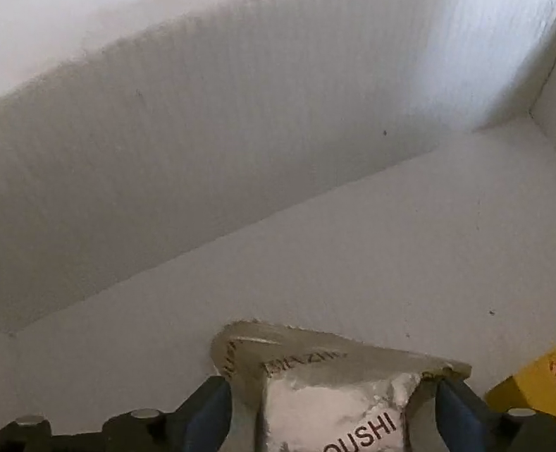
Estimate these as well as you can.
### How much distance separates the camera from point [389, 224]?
8.9 inches.

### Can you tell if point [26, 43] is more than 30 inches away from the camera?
No.

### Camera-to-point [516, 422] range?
3.6 inches.

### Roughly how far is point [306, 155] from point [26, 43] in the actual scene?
8.5 inches.

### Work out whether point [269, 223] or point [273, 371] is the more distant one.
Point [269, 223].

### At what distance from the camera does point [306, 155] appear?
8.1 inches.

